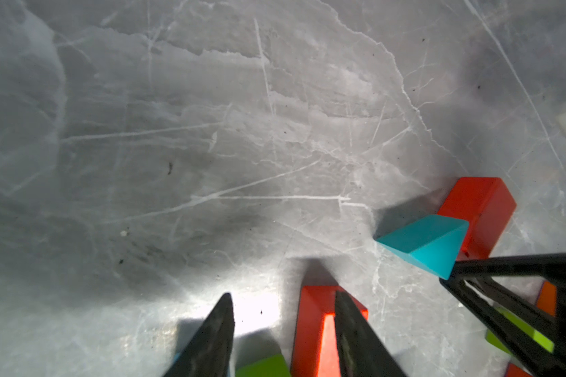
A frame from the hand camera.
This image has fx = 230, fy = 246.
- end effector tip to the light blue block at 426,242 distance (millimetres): 96
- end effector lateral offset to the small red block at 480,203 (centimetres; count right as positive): +13.4
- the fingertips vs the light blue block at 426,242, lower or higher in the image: lower
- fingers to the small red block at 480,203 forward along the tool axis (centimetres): 7.3
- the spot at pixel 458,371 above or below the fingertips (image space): below
